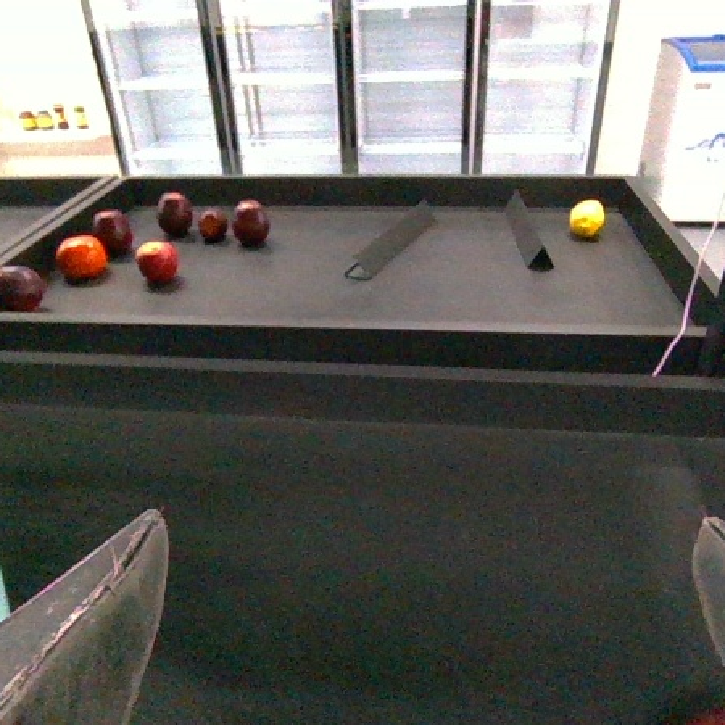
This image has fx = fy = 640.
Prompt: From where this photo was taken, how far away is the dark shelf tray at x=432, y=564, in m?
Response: 0.60 m.

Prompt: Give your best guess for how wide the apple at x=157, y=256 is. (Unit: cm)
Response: 7 cm.

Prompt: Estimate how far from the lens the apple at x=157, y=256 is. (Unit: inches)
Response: 42 in.

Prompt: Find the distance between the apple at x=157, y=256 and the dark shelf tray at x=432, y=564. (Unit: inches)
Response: 29 in.

